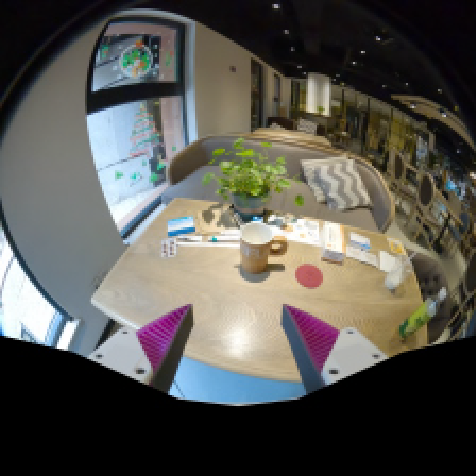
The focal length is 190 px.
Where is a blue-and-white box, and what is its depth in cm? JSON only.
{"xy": [181, 226], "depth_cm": 65.8}
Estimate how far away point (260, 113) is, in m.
3.83
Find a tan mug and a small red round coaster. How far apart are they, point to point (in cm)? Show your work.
Tan mug: at (258, 251), depth ~ 46.4 cm
Small red round coaster: at (309, 275), depth ~ 53.1 cm
Difference in the image plane ~ 18.4 cm
Depth difference = 53.1 - 46.4 = 6.7 cm
Distance = sqrt(difference in the image plane**2 + depth difference**2) = sqrt(18.4**2 + 6.7**2) = 19.6 cm
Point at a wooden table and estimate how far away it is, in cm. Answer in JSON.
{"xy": [213, 298], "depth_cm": 47.4}
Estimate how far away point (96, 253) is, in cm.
82.9
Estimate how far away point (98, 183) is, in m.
0.76
